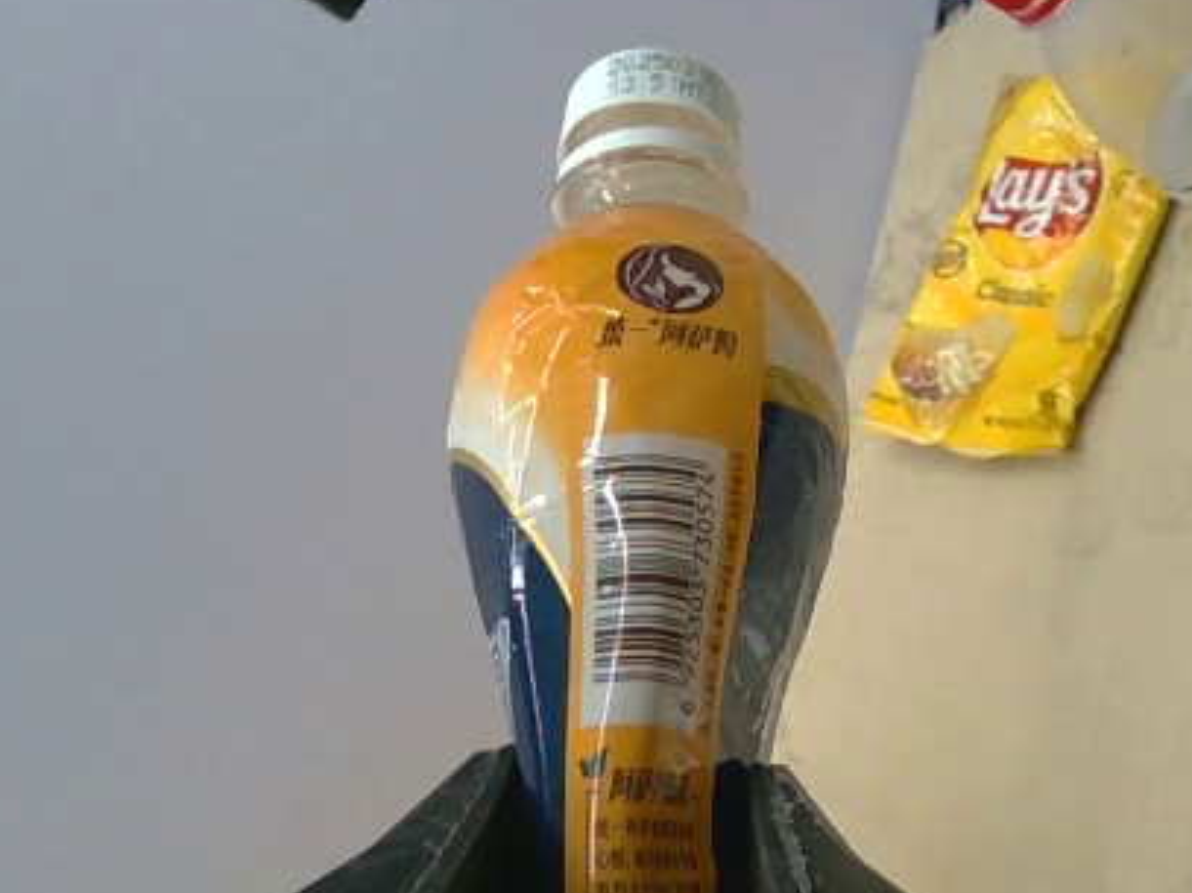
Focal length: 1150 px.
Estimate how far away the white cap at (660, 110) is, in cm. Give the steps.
Real size ≈ 2.7 cm
Edge pixels: (567, 113), (737, 108)
Apparent size = √((737 - 567)² + (113 - 108)²) = 170 px
Distance = focal length · real size / apparent size = 1150 · 2.7 / 170 = 18.3 cm
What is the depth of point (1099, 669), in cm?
53.5
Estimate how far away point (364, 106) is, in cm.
67.6
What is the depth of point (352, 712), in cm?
66.1
